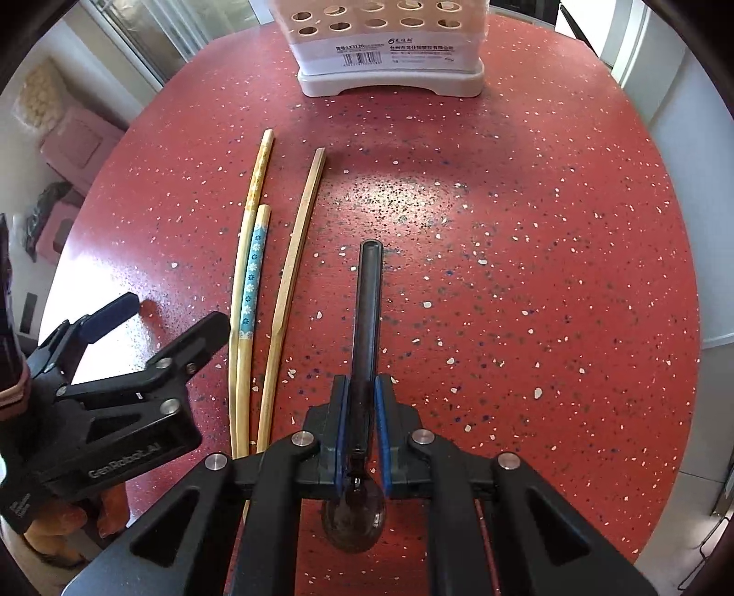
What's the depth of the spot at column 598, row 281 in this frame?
0.118 meters
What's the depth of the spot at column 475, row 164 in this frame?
0.146 meters
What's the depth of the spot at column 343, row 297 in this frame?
0.142 meters
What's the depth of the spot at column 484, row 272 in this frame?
0.132 meters
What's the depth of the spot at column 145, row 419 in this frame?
0.072 meters
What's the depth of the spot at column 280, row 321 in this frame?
0.140 meters
